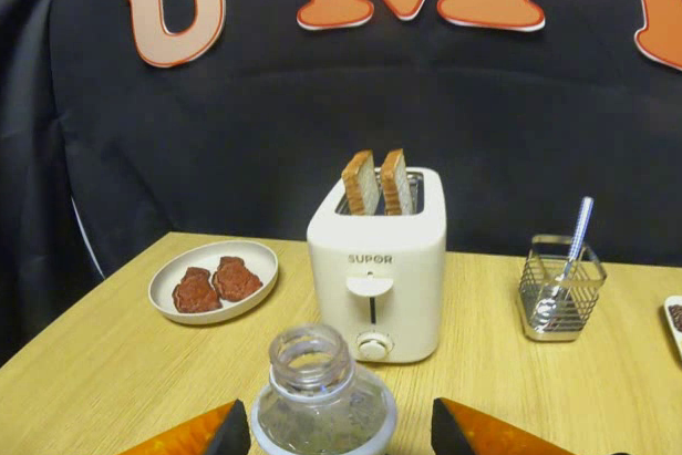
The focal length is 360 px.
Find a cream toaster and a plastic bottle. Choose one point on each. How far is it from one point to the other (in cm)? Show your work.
Cream toaster: at (378, 252), depth ≈ 28.0 cm
Plastic bottle: at (323, 410), depth ≈ 12.6 cm
Gap across the image ≈ 7.9 cm
Depth gap = 28.0 − 12.6 = 15.4 cm
Total distance = √(gap across the image² + depth gap²) = √(7.9² + 15.4²) = 17.3 cm
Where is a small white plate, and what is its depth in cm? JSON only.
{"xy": [255, 252], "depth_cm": 55.5}
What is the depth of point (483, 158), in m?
0.470
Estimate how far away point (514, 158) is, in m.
0.454
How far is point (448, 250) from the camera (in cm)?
57.0
